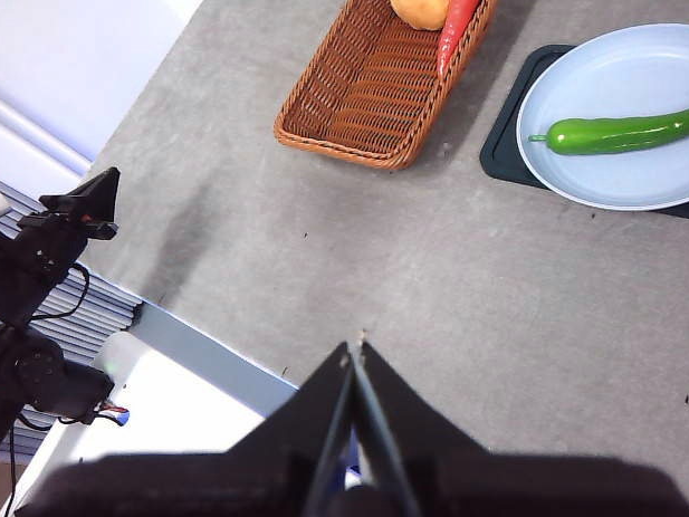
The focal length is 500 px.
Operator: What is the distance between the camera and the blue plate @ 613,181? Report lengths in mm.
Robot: 436 millimeters
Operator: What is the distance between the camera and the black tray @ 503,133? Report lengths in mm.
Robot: 509 millimeters
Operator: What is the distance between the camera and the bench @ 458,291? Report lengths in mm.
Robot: 466 millimeters
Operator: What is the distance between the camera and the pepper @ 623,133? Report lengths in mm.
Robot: 420 millimeters
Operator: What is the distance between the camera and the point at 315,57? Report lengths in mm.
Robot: 594 millimeters
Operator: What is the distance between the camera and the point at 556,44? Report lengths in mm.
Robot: 529 millimeters
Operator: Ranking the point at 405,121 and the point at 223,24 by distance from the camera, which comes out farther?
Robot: The point at 223,24
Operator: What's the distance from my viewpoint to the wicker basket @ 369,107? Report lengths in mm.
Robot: 597 millimeters
